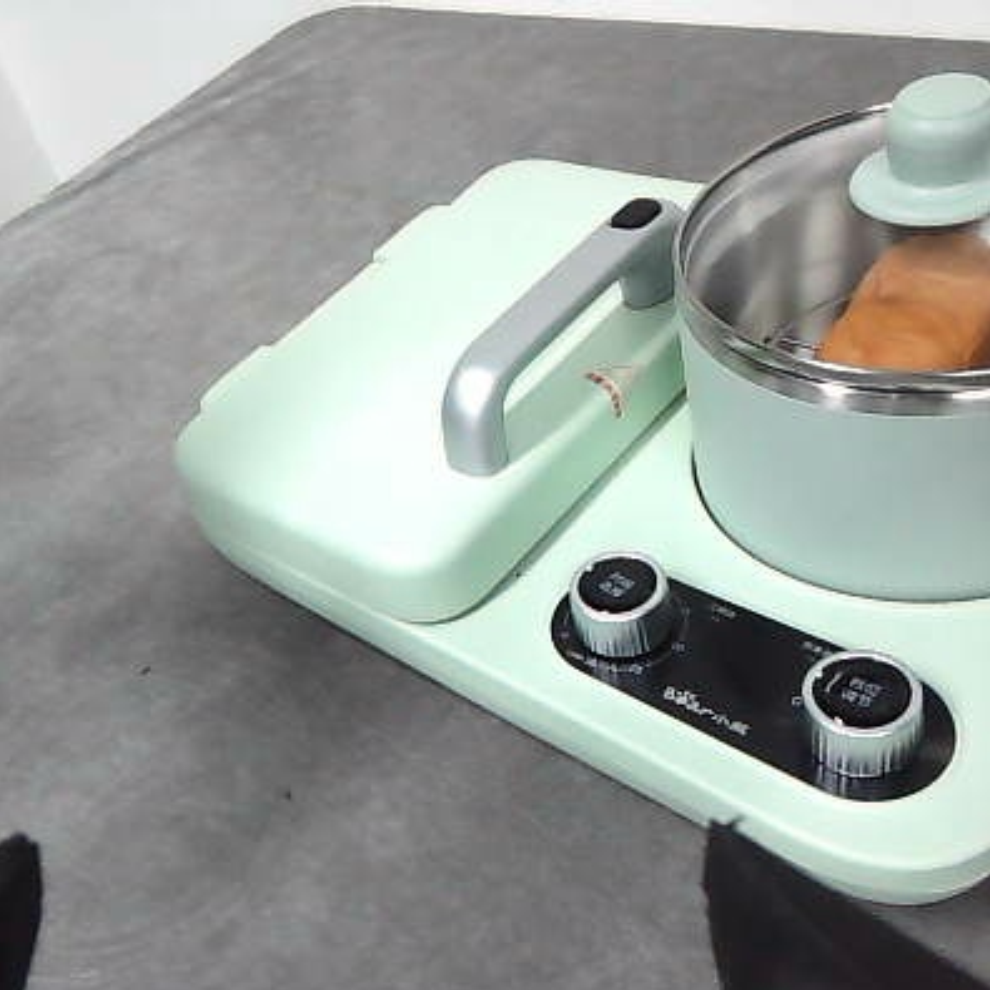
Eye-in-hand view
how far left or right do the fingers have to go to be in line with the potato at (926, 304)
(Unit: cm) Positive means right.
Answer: +16.7
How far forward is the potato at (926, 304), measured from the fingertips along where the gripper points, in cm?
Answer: 24.7
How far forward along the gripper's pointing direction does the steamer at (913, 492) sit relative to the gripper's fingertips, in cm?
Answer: 22.1
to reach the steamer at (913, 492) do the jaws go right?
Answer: yes
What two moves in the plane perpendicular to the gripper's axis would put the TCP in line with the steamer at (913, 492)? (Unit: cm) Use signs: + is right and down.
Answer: [+16.0, +2.0]
